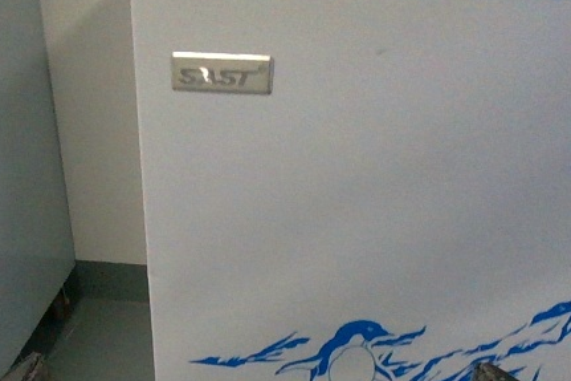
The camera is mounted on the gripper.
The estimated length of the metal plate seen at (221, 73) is 3 inches.
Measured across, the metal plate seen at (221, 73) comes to 1 inch.
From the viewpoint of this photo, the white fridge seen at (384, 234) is 16 inches away.
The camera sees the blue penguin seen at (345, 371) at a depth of 19 inches.
